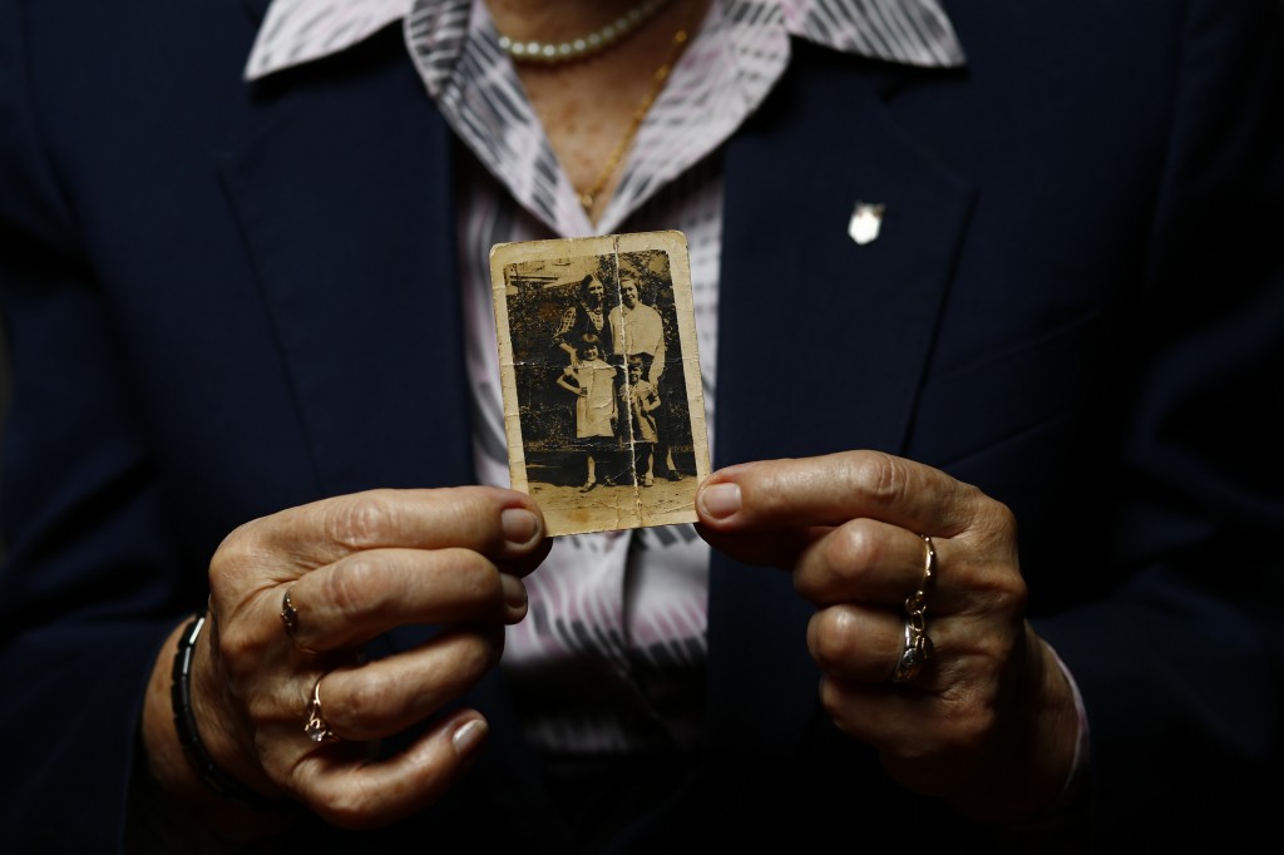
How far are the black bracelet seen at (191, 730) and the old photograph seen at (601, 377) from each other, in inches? 6.8 inches
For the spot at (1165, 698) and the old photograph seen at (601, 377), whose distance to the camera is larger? The spot at (1165, 698)
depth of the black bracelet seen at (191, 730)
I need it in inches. 23.0 inches
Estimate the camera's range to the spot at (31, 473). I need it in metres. 0.672 metres
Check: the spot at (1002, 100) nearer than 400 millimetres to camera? No
